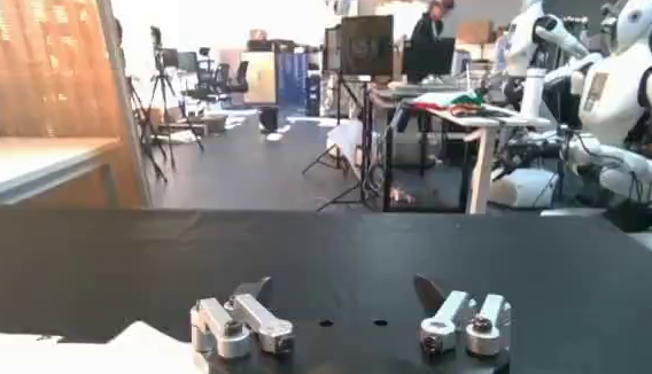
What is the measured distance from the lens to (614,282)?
0.433 m

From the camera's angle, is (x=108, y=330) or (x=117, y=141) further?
(x=117, y=141)

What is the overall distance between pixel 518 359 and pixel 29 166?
3.682 ft

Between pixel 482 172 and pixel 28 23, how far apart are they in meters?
1.875

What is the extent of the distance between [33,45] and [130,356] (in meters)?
1.485

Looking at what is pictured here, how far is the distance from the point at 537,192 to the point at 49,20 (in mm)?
2939

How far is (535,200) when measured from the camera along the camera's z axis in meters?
2.719

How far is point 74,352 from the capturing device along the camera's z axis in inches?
13.19

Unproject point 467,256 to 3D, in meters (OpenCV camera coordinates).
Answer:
(0.190, 0.093, 0.498)

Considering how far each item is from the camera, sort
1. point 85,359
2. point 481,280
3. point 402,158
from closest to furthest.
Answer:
point 85,359 < point 481,280 < point 402,158

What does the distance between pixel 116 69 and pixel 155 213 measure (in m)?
0.634

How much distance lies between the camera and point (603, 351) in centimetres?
33.3

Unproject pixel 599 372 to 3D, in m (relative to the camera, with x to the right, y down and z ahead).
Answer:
(0.234, 0.158, 0.312)

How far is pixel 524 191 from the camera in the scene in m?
2.669

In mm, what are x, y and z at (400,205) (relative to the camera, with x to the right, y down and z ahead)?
(560, 144, 2831)

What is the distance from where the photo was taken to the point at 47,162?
0.983 meters

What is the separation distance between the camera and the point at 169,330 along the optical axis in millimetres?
365

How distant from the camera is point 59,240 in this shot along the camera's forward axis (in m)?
0.555

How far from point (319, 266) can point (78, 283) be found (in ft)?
0.959

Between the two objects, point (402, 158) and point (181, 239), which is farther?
point (402, 158)

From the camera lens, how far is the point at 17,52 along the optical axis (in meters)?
1.350

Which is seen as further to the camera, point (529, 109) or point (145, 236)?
point (529, 109)

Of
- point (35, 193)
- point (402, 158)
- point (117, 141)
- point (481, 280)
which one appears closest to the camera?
point (481, 280)
